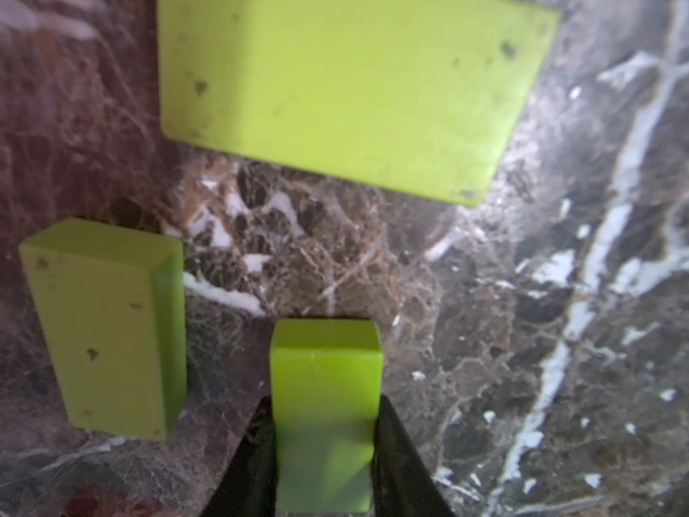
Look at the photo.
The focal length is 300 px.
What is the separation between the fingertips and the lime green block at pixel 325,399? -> Something like 0.8 in.
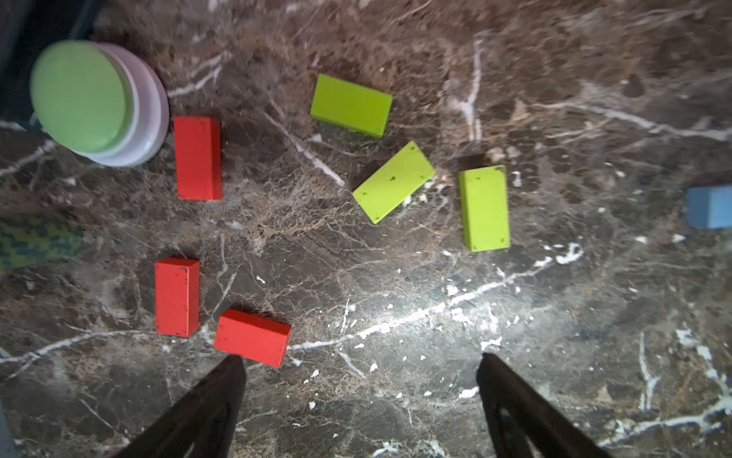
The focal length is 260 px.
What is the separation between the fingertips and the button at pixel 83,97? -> Something like 10.0 in.
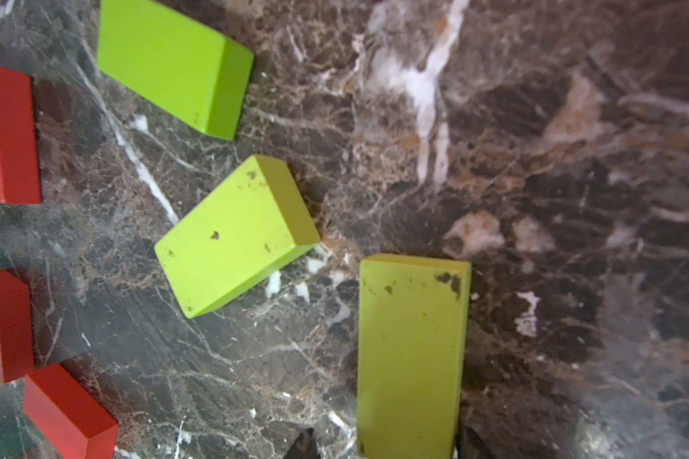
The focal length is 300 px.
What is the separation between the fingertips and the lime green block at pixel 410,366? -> Something like 1.1 in.
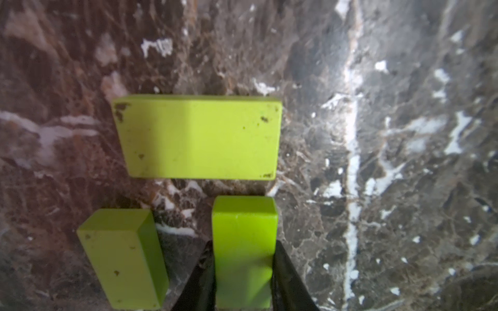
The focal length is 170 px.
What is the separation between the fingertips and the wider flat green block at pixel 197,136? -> Something like 2.6 in.
